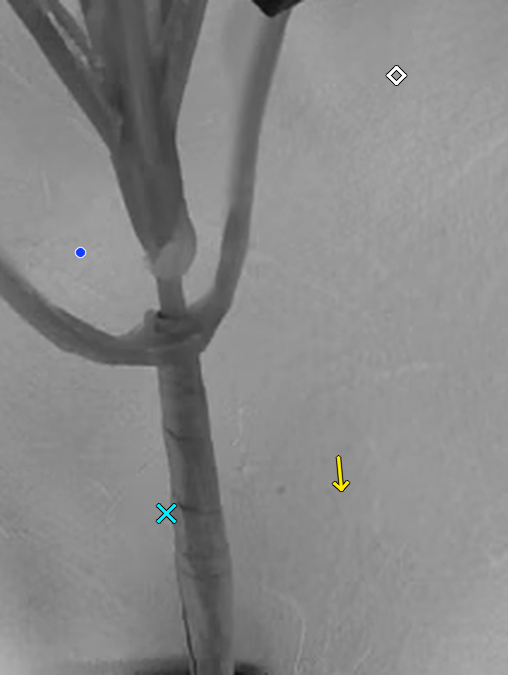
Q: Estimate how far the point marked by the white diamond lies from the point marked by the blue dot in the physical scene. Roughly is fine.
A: About 37 mm.
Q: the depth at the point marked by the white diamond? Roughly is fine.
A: It's 91 mm away.
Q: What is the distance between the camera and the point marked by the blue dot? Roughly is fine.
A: Around 96 mm.
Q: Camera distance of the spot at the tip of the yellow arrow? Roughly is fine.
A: Estimated at 102 mm.
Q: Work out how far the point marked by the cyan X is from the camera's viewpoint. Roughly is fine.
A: Looks like 103 mm.
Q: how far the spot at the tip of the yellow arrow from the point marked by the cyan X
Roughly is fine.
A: I'd say 19 mm.
